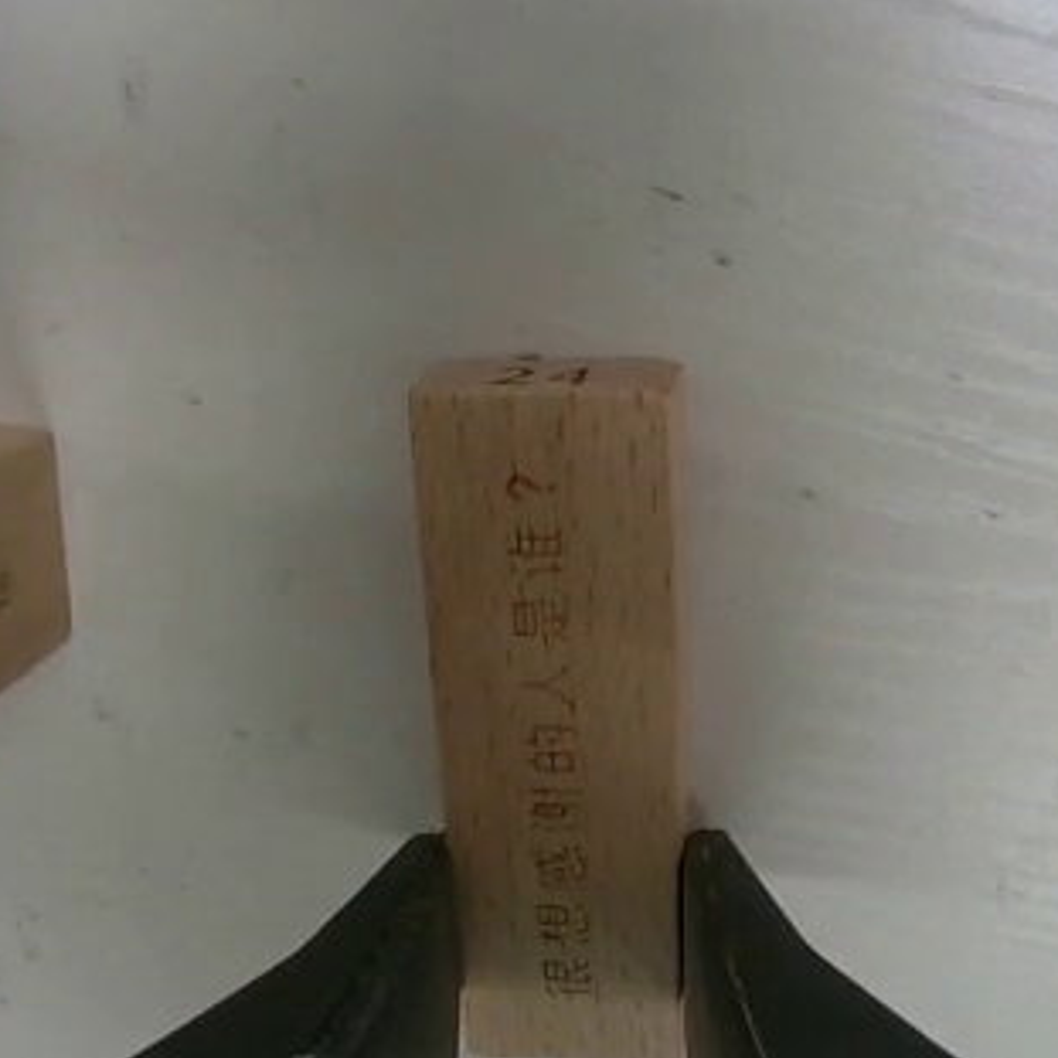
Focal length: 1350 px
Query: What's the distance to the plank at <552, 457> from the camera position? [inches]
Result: 4.8
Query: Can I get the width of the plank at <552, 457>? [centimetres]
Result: 2.4
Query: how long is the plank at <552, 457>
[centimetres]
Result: 7.4
